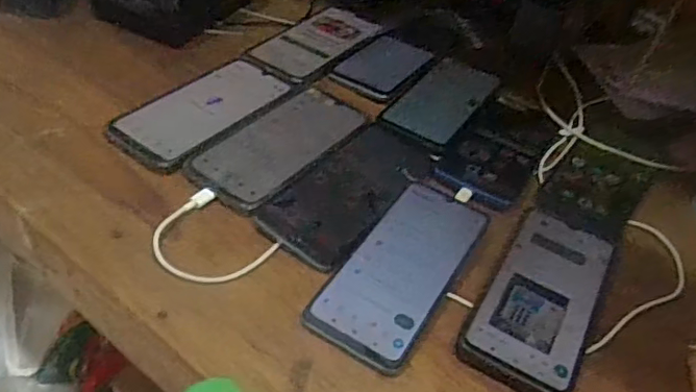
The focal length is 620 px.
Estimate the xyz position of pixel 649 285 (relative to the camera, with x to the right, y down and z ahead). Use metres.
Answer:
(0.246, 0.073, 0.506)

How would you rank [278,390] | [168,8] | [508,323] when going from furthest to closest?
1. [168,8]
2. [508,323]
3. [278,390]

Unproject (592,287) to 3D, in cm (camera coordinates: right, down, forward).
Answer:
(18.3, 6.8, 46.6)

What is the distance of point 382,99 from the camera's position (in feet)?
2.044

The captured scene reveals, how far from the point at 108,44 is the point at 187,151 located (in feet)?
0.651

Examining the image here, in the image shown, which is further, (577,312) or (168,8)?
(168,8)

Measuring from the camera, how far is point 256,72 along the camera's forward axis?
62.5cm

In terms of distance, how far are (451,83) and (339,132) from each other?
6.55 inches

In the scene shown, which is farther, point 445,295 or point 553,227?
point 553,227

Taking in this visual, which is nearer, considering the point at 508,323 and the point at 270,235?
the point at 508,323

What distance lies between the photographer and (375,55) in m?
0.694

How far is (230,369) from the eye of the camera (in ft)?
1.281

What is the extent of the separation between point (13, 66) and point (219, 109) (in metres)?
0.209

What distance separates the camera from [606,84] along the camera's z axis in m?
0.720

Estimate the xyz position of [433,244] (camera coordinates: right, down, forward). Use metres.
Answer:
(0.065, 0.036, 0.468)

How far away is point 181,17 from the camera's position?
65.3 centimetres

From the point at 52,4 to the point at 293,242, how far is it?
1.399 feet

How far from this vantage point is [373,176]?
1.708ft

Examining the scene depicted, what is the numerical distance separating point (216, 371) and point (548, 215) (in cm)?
29.9

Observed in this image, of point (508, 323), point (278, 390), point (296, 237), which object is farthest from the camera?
point (296, 237)

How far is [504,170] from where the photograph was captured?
22.08 inches

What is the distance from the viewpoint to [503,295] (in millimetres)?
444

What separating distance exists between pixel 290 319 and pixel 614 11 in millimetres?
557
